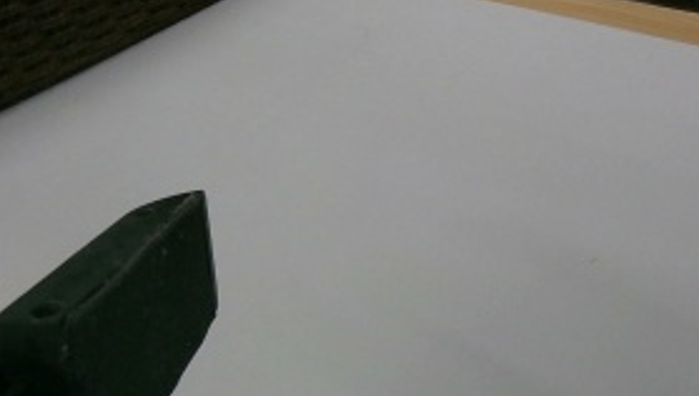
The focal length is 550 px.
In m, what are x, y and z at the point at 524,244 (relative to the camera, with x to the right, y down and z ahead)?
(0.082, 0.022, 0.248)

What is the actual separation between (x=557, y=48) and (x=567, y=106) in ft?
0.23

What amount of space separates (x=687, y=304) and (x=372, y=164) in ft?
0.56

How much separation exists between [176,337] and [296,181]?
0.736ft

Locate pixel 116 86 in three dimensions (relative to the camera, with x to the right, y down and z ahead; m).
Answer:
(-0.167, -0.081, 0.411)

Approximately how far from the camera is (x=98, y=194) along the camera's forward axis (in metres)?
0.32

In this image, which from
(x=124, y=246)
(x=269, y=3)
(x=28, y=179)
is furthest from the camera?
(x=269, y=3)

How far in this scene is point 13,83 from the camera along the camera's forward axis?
40.2 cm

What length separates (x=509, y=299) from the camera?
0.748 feet

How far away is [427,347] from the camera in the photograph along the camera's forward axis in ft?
0.72

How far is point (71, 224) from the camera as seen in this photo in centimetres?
30.6

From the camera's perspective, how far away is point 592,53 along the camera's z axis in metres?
0.36

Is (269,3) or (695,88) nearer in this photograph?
(695,88)

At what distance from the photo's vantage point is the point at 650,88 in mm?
320

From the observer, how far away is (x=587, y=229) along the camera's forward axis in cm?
24.8

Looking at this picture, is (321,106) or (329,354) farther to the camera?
(321,106)

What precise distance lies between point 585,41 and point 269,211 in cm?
25.5

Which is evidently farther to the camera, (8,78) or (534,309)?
(8,78)

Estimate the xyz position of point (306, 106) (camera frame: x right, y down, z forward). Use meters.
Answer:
(-0.027, -0.060, 0.359)

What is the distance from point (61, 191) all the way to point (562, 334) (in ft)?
0.92

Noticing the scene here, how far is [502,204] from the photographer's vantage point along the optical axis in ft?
0.88

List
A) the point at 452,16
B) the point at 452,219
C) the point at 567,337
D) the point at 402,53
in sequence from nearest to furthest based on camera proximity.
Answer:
1. the point at 567,337
2. the point at 452,219
3. the point at 402,53
4. the point at 452,16

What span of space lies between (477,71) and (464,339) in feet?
0.68
